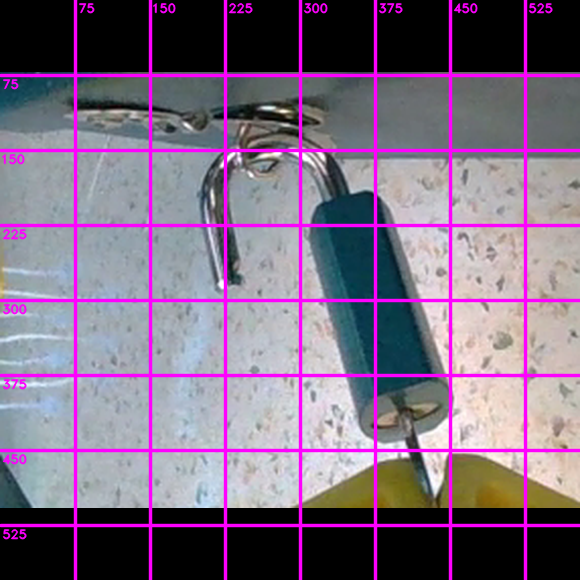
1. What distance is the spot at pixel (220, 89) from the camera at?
Estimated at 7.8 centimeters.
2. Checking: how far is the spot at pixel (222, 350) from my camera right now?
Close to 23.0 centimeters.
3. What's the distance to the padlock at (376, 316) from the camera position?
Around 8.8 centimeters.
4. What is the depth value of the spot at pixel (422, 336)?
Somewhere near 8.7 centimeters.
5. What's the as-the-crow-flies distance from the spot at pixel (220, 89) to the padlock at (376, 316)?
Looks like 2.9 centimeters.
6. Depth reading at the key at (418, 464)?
It's 8.9 centimeters away.
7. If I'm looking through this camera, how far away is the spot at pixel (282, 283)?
The spot at pixel (282, 283) sits about 20.1 centimeters away.
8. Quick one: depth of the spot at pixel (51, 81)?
Somewhere near 9.5 centimeters.
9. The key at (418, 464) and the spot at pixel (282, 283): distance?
Around 11.5 centimeters.
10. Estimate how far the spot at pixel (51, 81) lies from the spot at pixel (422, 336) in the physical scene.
It comes to 5.2 centimeters.
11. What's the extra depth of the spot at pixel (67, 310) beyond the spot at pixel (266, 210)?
Close to 15.9 centimeters.
